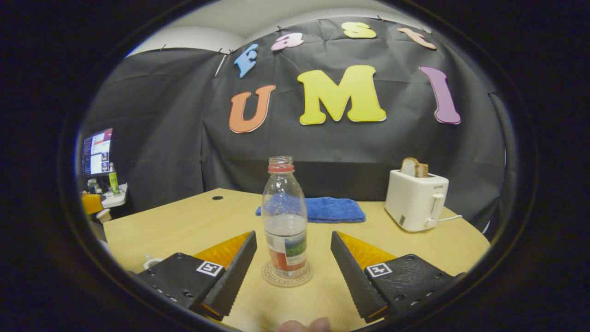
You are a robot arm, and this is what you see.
[request] More than 0.11 meters wide: is that true of the bottle at (283, 209)? Write 1 for yes and 0 for no.
[reply] 0
